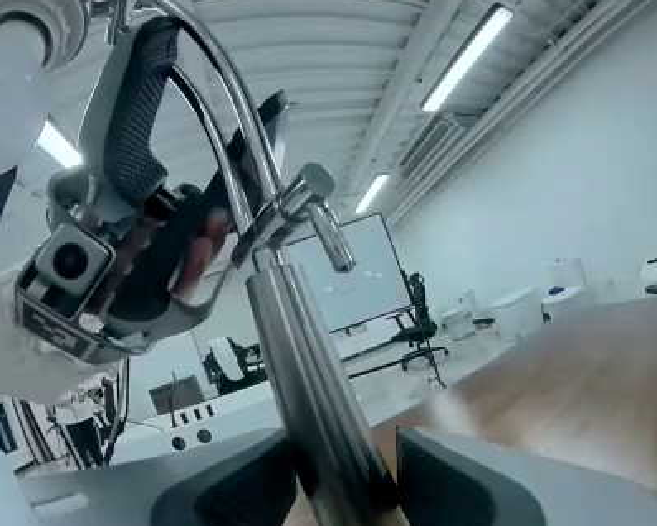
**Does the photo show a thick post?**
yes

